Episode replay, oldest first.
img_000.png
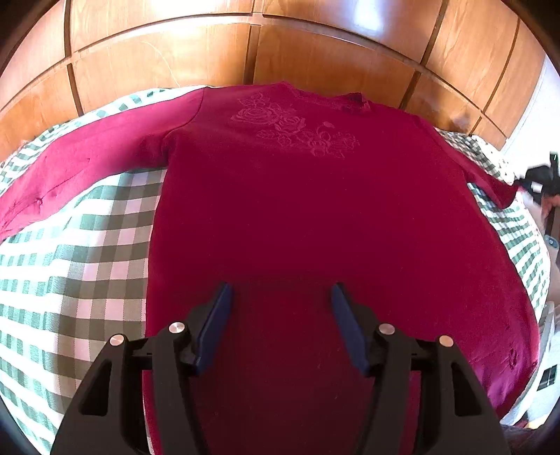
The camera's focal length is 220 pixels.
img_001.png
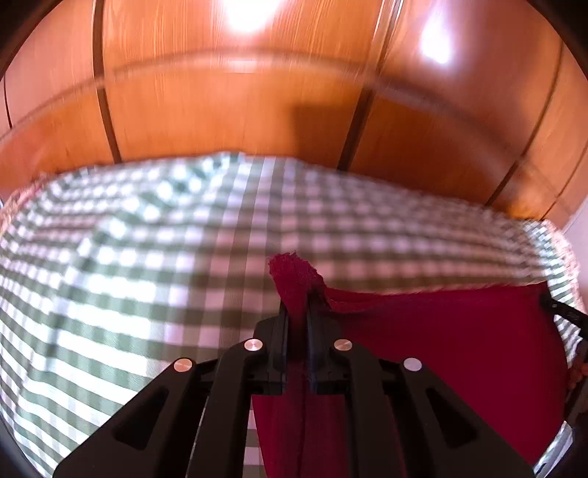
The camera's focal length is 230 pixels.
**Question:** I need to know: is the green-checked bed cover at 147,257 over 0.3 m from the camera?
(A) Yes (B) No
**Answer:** (B)

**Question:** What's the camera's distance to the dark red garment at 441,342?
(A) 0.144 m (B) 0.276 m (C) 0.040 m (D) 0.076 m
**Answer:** (A)

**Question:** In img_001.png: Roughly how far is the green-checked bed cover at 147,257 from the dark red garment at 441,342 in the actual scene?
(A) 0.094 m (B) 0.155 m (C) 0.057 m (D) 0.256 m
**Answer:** (D)

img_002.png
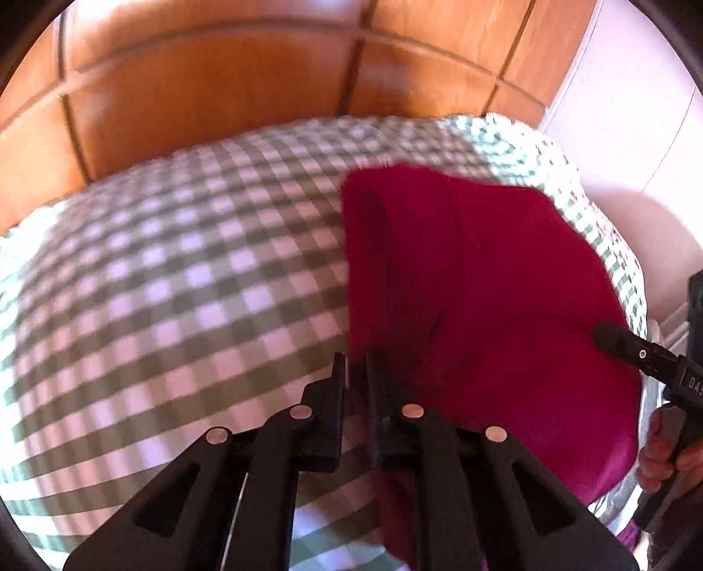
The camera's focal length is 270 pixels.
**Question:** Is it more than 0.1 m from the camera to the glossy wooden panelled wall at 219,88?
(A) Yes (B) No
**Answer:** (A)

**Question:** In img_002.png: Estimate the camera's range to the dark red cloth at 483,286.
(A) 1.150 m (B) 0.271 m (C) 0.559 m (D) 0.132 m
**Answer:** (D)

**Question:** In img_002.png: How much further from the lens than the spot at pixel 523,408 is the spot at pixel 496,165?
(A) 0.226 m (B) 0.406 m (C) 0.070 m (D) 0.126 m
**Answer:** (A)

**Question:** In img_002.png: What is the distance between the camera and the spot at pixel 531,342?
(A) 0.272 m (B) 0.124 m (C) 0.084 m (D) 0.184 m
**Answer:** (B)

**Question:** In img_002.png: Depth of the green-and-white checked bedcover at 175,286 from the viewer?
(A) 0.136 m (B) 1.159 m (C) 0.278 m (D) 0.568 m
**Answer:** (A)

